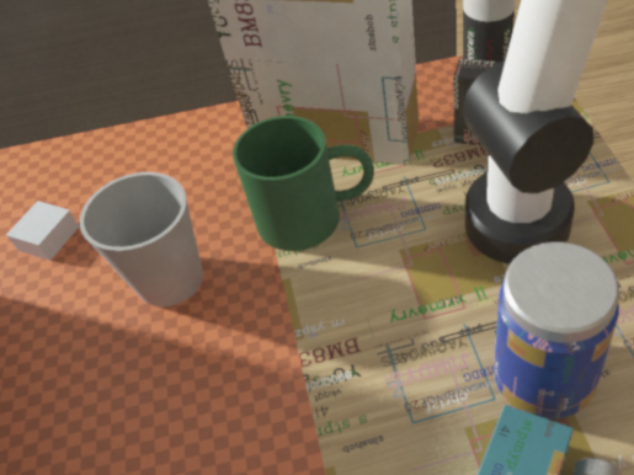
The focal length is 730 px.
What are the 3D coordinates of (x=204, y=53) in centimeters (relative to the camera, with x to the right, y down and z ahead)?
(-16.5, -27.6, 112.9)

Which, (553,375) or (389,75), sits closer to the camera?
(553,375)

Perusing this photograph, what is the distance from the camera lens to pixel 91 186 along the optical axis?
0.740m

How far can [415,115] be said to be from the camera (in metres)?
0.705

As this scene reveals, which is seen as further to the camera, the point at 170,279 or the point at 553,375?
the point at 170,279

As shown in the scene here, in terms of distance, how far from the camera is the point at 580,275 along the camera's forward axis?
441 millimetres

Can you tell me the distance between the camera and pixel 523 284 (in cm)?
44.3

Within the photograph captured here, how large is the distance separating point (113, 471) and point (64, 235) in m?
0.245

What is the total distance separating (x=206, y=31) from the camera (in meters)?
1.103

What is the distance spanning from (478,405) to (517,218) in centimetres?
15.7

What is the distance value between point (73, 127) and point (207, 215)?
0.594 meters

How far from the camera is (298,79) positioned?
65.0 centimetres

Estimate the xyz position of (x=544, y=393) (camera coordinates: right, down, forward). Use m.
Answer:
(0.153, 0.105, 0.471)

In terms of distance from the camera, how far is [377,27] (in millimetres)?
587

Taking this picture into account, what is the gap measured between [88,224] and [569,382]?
37.6cm

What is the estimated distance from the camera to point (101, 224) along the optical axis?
602mm
